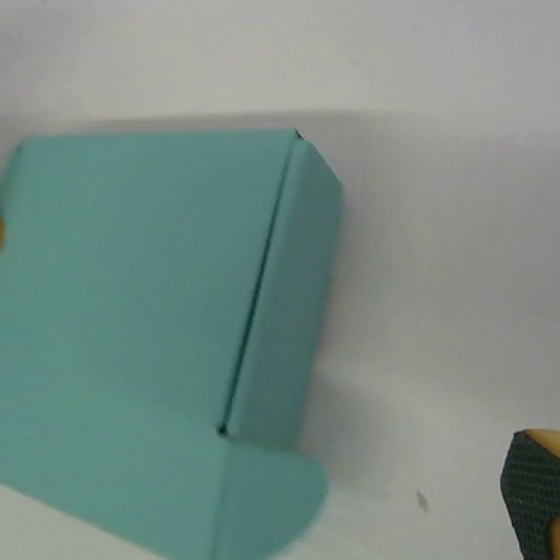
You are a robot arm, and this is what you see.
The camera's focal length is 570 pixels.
Prompt: Looking at the image, how far left or right of the fingertips is the box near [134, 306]?
Response: 3.2 cm left

Prompt: Along the line the hand is pointing, how far ahead of the fingertips does the box lie?
Response: 9.9 cm

